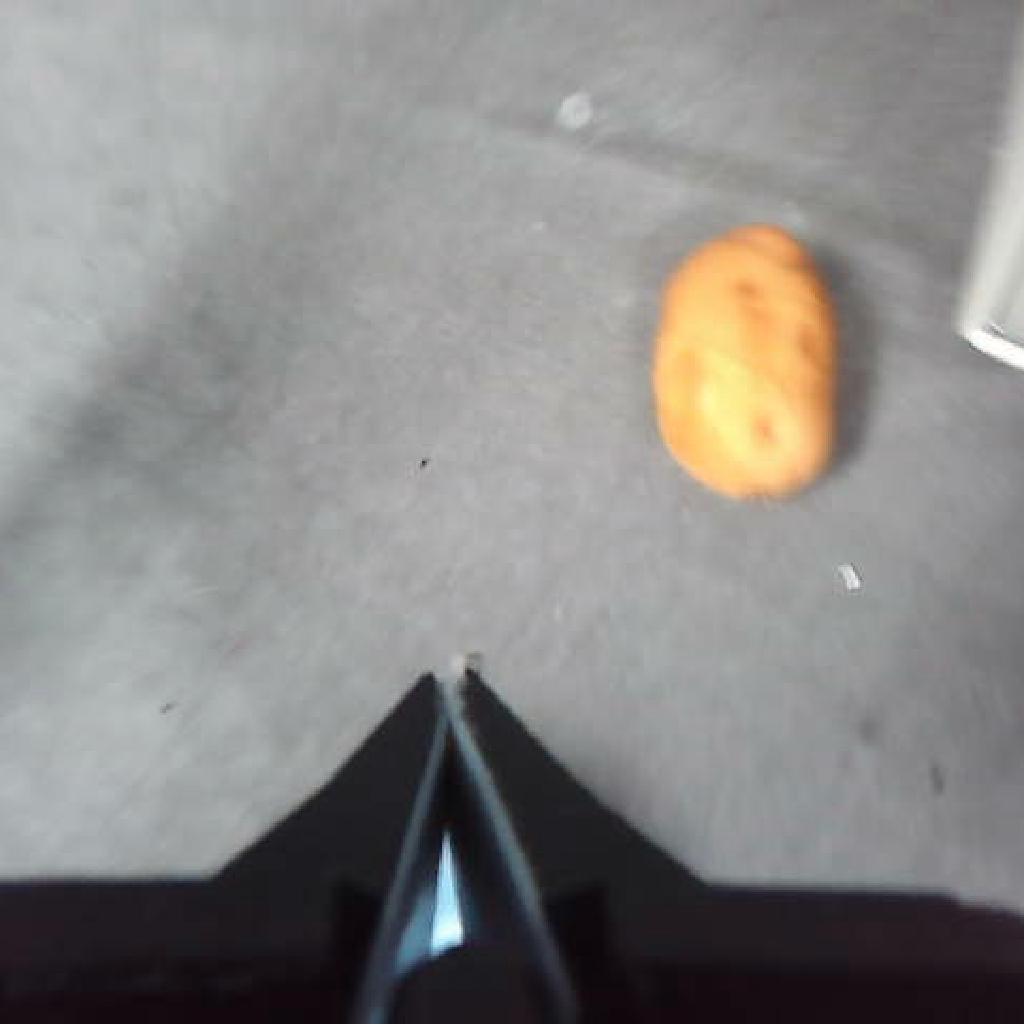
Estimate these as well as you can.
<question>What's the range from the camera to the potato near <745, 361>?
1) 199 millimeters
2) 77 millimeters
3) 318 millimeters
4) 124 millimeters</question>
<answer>3</answer>
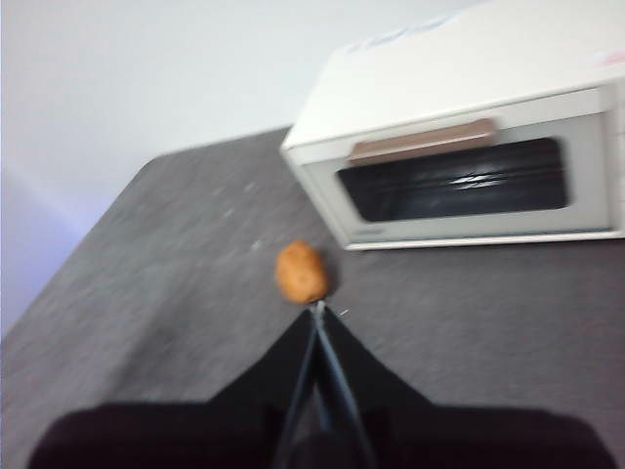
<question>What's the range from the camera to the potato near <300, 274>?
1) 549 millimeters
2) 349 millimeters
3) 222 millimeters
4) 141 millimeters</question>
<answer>1</answer>
